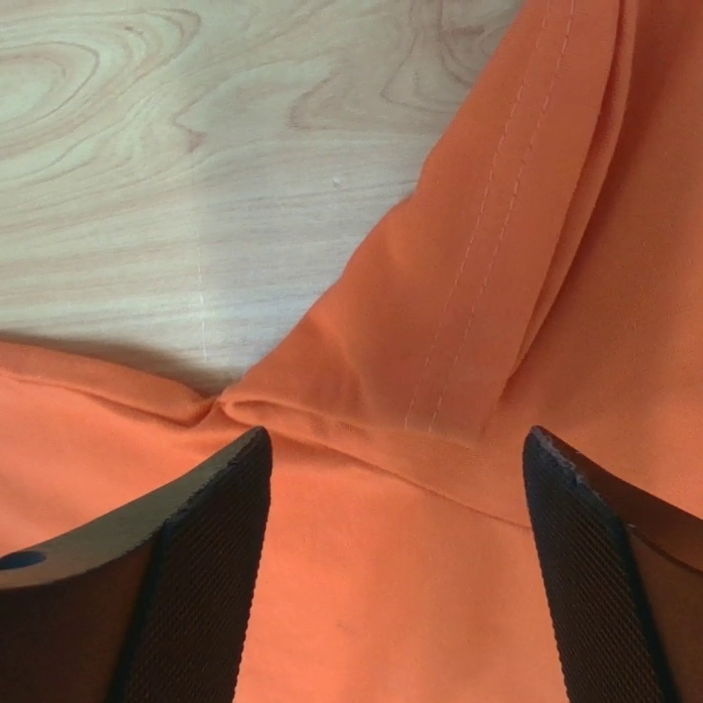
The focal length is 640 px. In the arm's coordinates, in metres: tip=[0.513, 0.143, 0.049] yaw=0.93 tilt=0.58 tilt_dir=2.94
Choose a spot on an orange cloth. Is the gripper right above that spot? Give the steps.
Orange cloth: pixel (673, 274)
Where the gripper would land: (425, 389)
Gap right in the picture ~ 0.058 m
Gap up in the picture ~ 0.033 m
Picture right, in the arm's axes = (cos(yaw), sin(yaw)) = (cos(0.93), sin(0.93)) = (0.598, 0.802)
Picture up, in the arm's axes = (-sin(yaw), cos(yaw)) = (-0.802, 0.598)
Move = gap right * picture right + gap up * picture up = 0.058 * (0.598, 0.802) + 0.033 * (-0.802, 0.598) = (0.008, 0.066) m
Goal = tip + move = (0.513, 0.143) + (0.008, 0.066) = (0.521, 0.209) m
Distance to move = sqrt(0.008**2 + 0.066**2) = 0.066 m
Lined up (within 0.02 m)? 0.066 >= 0.02, so no
